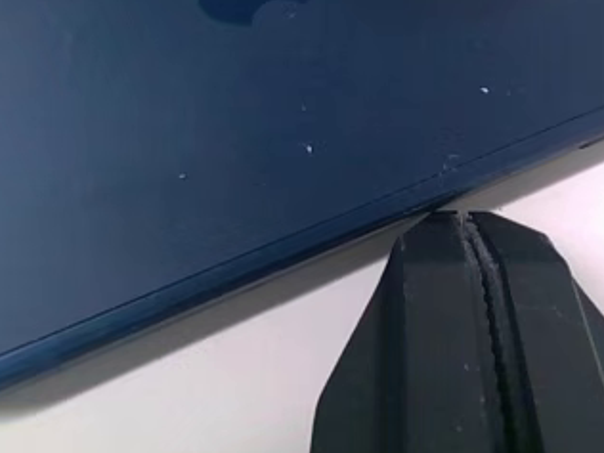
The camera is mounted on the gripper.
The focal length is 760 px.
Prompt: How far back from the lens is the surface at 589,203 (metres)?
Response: around 0.103m

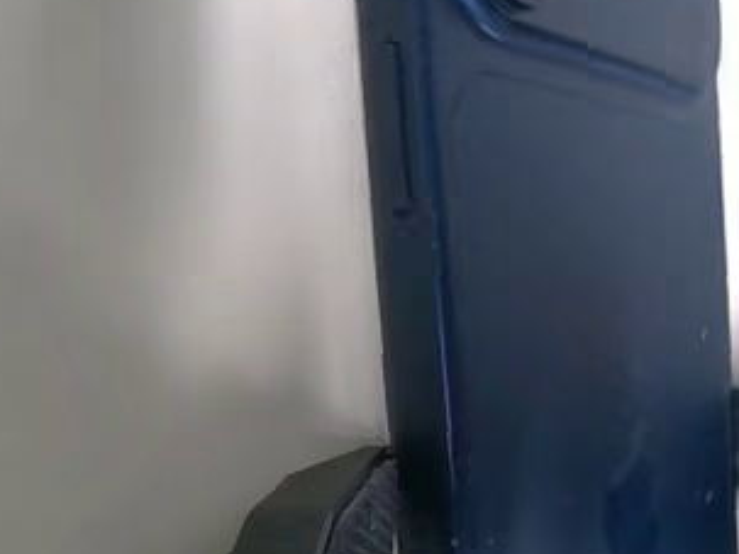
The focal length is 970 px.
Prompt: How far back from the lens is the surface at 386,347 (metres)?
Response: around 0.104m

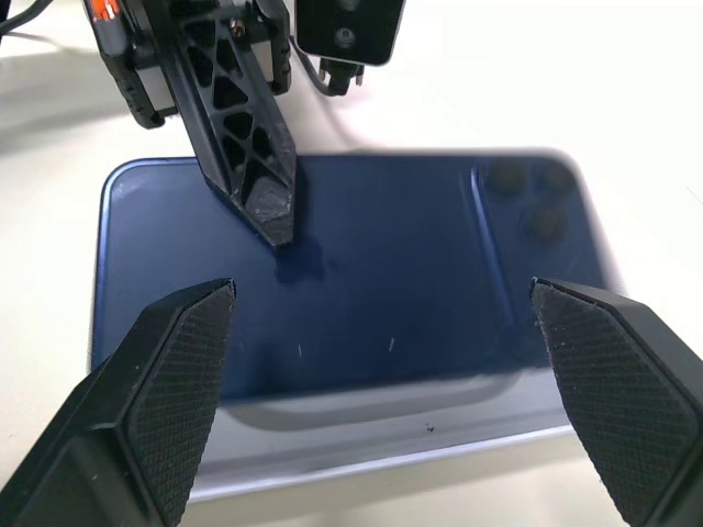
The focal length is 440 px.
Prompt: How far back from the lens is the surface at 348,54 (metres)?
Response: around 0.165m

